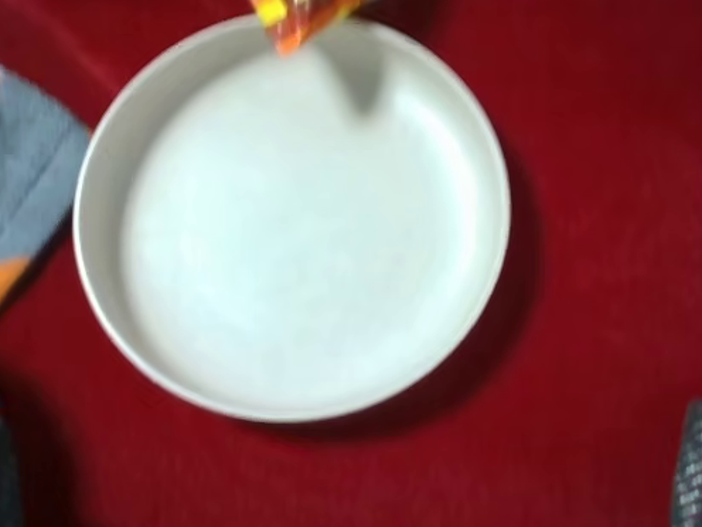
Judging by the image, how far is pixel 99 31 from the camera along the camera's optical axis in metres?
0.475

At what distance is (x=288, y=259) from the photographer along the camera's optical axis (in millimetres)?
430

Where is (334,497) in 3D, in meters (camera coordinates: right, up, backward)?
(-0.008, -0.109, -0.401)

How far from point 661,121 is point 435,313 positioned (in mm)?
154

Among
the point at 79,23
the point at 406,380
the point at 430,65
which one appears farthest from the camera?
the point at 79,23

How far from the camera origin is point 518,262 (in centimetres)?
42.7

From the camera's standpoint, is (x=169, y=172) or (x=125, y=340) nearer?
(x=125, y=340)

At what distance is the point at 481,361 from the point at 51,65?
284 mm

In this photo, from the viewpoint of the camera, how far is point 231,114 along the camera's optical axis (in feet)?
1.490

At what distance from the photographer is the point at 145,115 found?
0.440 m

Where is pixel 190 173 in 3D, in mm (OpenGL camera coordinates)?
(-85, 47, -446)

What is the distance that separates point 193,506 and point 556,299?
201 mm

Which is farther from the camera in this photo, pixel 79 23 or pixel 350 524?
pixel 79 23

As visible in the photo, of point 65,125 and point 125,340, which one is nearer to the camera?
point 125,340

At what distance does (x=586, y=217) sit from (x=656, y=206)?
34 mm

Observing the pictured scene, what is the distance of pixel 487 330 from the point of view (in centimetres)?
41.8

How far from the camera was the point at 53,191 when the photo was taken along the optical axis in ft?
1.431

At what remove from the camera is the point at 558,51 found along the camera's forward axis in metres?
0.458

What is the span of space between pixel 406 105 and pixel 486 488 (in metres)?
0.194

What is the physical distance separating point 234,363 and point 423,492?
0.355ft

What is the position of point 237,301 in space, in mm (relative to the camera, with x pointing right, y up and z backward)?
(-57, -19, -425)

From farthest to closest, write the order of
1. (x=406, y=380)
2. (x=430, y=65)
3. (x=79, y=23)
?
(x=79, y=23) → (x=430, y=65) → (x=406, y=380)

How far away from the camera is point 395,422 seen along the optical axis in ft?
1.340
